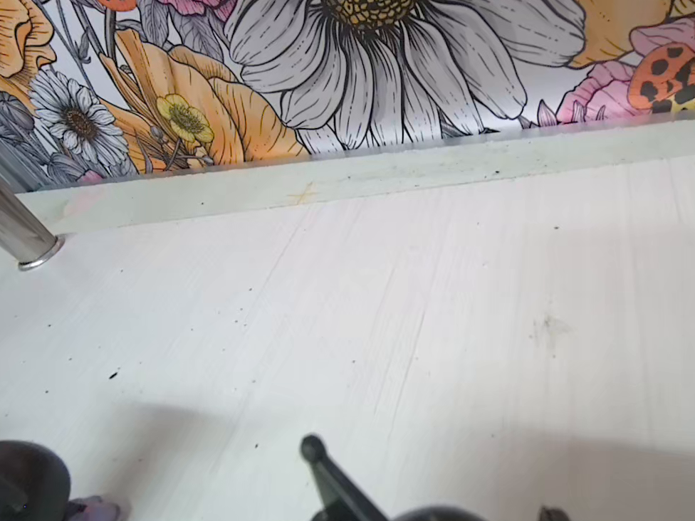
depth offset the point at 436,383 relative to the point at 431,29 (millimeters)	-219
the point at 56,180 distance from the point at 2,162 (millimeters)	66
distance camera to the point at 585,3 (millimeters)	318
